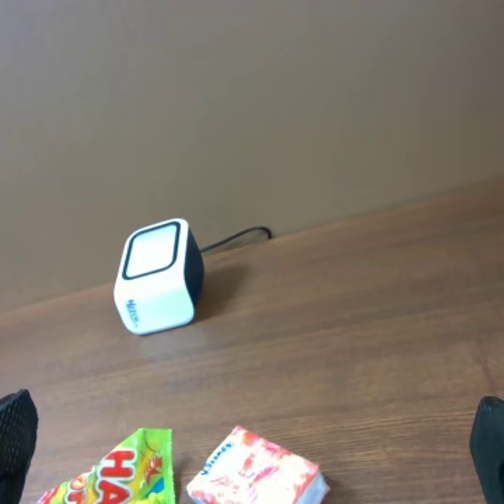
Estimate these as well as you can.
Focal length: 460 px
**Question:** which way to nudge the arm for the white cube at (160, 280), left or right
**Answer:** left

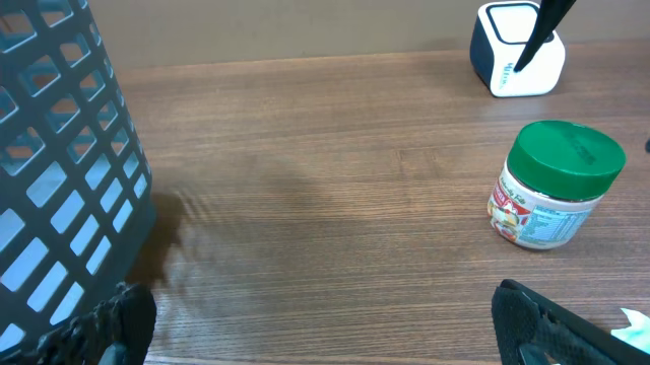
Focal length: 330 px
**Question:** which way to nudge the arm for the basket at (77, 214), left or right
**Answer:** left

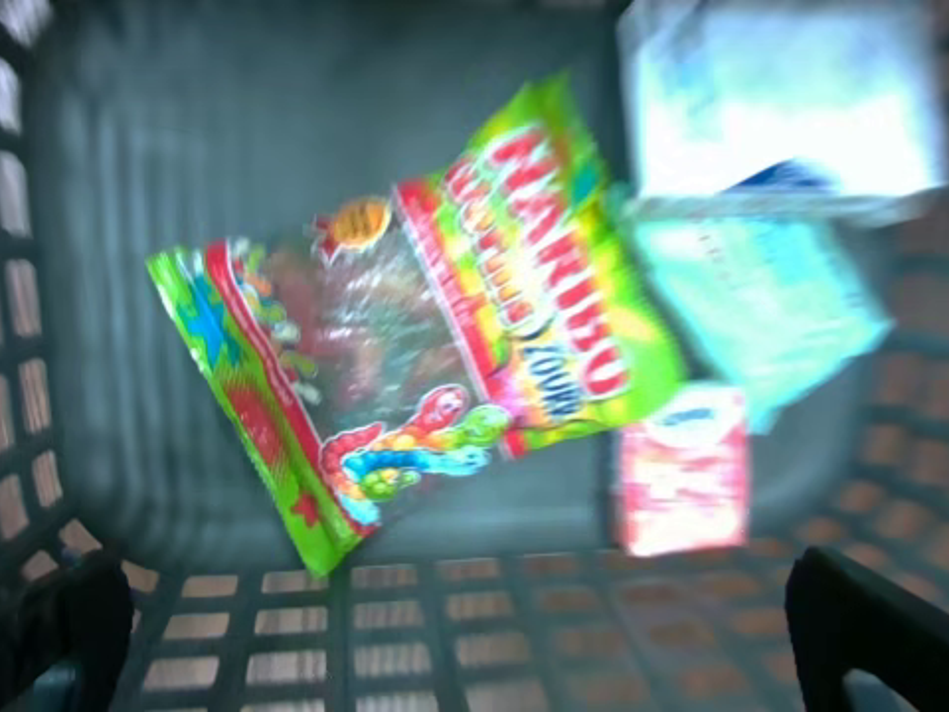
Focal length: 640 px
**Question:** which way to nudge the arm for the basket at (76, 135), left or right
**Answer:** left

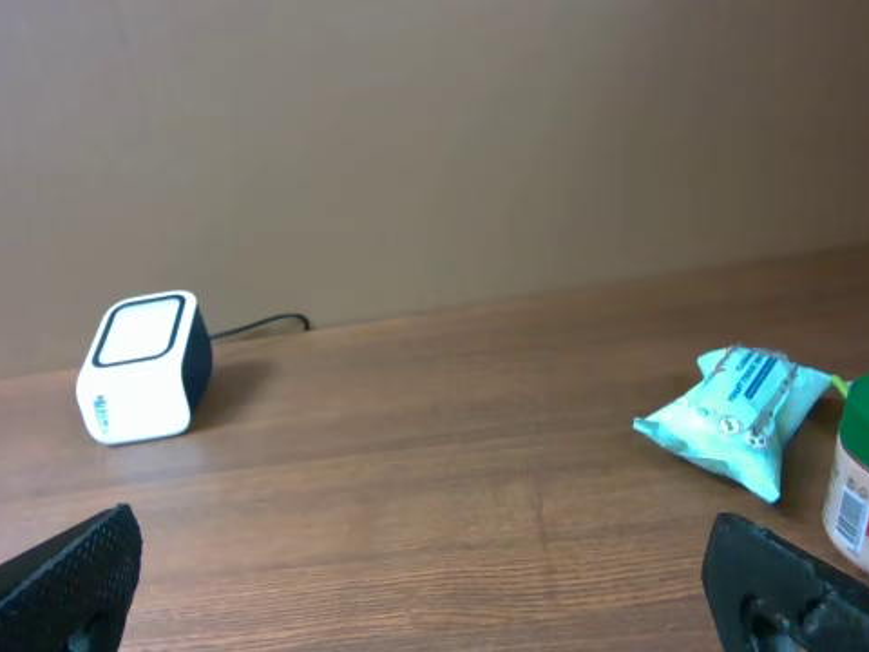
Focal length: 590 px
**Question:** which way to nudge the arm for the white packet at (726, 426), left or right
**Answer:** right

